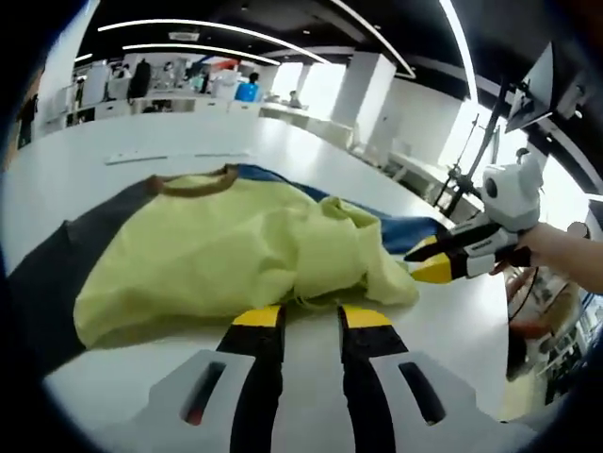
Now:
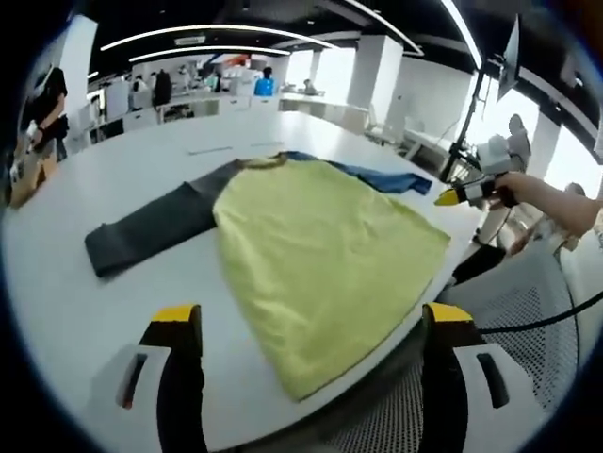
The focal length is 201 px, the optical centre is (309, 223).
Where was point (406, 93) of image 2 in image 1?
[392, 115]
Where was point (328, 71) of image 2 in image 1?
[315, 85]
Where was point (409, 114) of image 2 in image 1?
[396, 137]
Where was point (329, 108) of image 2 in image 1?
[312, 121]
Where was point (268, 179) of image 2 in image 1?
[192, 233]
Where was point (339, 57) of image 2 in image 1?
[329, 72]
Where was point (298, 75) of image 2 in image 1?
[284, 87]
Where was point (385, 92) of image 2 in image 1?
[372, 112]
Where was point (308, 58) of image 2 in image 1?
[297, 71]
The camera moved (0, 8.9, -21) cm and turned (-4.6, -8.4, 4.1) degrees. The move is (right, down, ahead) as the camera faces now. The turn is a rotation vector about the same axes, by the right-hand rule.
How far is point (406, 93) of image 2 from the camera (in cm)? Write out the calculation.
In image 1: (392, 115)
Lens distortion: too large to triangulate
Estimated depth ≈ 344.5 cm
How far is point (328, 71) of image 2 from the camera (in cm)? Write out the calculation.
In image 1: (315, 85)
Lens distortion: too large to triangulate
Estimated depth ≈ 422.0 cm
